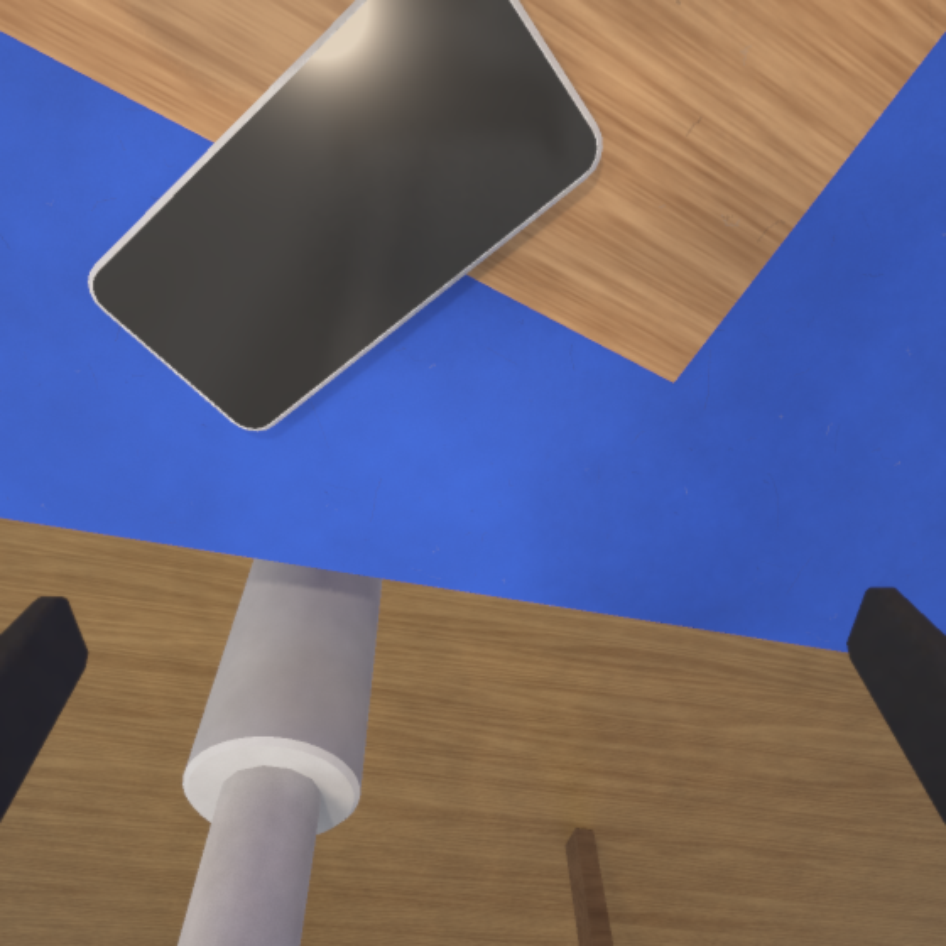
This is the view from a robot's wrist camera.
> Sideways adjustment for the phone, in inches?
1.4 in left
> Is it a move to the right to line the TCP up with the spot at pixel x=308, y=49?
No
> Teleop check — nudging the hand 4 in forward, would it still be short of the phone?
Yes
> How far are you from the spot at pixel x=837, y=235? Measure from the fingertips. In inches, please.
~8.3 in
> Forward gap along the gripper's axis between gripper tips and the spot at pixel x=308, y=49, in inches?
~6.1 in
> How far are the fingers' ends from the spot at pixel x=147, y=24, in inches?
~7.7 in
